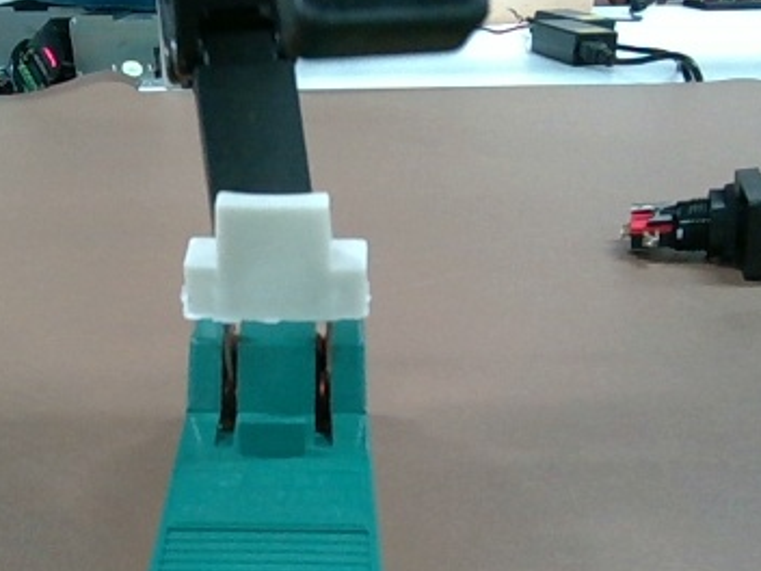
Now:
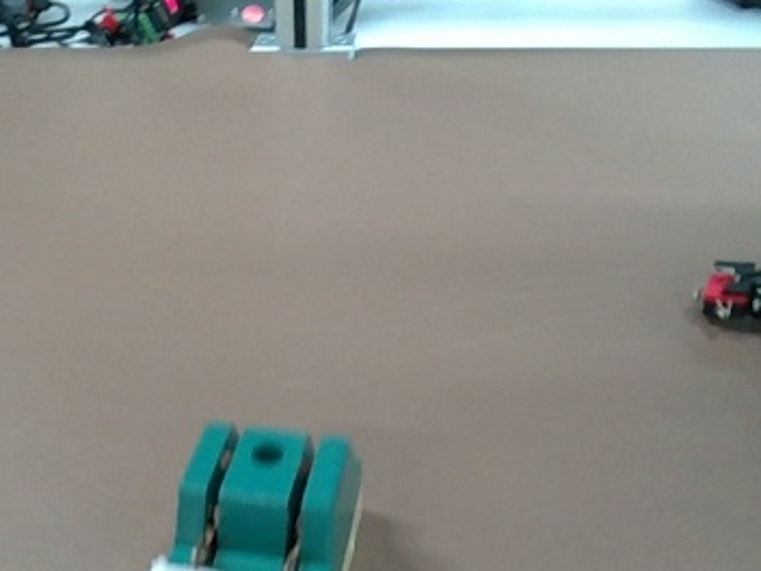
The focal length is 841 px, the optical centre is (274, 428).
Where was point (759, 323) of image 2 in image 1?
[682, 253]
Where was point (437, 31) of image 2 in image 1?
[312, 81]
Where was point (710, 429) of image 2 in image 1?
[670, 329]
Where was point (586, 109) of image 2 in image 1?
[469, 123]
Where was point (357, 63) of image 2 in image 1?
hidden
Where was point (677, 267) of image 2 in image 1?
[593, 221]
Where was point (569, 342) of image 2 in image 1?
[515, 278]
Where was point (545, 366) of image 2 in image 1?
[500, 295]
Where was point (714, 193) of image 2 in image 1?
[604, 173]
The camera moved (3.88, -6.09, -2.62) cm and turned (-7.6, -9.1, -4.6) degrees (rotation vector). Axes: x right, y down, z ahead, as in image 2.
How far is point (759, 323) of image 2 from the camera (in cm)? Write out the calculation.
In image 1: (682, 253)
Lens distortion: small
Without the rotation = (682, 253) rotated by (7.6, 9.1, 4.6) degrees = (902, 152)
Parallax in y = 152 - 323 = -171 px
Pixels from centre = 152 - 428 = -276 px
Depth = (focal length * move down - pixels from centre * move ahead) / parallax = (841 * (-6.09) - (-276) * (-2.62)) / (-171) = (-5121.69 - 723.12) / (-171) = -5844.81 / (-171) = 34.2 cm
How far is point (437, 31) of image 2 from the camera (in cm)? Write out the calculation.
In image 1: (312, 81)
Lens distortion: small
Without the rotation = (312, 81) rotated by (7.6, 9.1, 4.6) degrees = (491, -58)
Parallax in y = -58 - 31 = -89 px
Pixels from centre = -58 - 428 = -486 px
Depth = (focal length * move down - pixels from centre * move ahead) / parallax = (841 * (-6.09) - (-486) * (-2.62)) / (-89) = (-5121.69 - 1273.32) / (-89) = -6395.01 / (-89) = 71.9 cm
